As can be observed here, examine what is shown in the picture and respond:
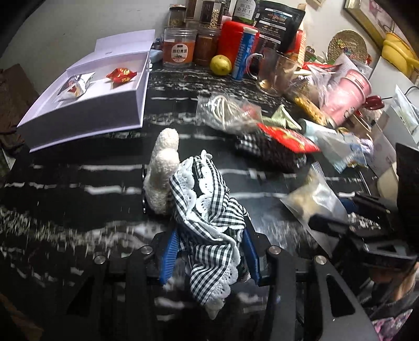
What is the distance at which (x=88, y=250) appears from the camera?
4.13 inches

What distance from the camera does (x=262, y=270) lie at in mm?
66

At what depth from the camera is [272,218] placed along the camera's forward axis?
0.516 feet

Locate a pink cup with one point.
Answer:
(345,94)

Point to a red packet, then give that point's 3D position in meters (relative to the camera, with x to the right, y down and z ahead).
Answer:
(121, 75), at (-0.176, -0.204, 0.237)

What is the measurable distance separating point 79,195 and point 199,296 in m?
0.153

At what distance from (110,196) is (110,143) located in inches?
3.01

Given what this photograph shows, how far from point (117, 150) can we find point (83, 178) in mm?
55

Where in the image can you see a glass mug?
(272,70)

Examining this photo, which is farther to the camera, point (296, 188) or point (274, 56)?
point (274, 56)

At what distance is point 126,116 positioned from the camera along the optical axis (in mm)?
178

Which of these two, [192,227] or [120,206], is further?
[120,206]

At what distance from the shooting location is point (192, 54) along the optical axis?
34.1cm

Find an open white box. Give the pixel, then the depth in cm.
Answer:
(86, 105), 13.9 cm

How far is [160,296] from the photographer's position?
100 millimetres

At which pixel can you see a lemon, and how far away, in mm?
(221,63), 307 mm

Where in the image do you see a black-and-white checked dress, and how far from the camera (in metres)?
(209,209), 0.097 metres

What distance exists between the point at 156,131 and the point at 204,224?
15.4cm

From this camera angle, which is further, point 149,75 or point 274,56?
point 149,75

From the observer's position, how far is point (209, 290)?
0.081 metres

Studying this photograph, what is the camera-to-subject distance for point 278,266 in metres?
0.063

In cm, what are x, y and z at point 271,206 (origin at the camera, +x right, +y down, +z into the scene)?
(6.8, 3.2, 16.5)

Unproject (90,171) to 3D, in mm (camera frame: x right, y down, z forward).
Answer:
(-137, -8, 149)
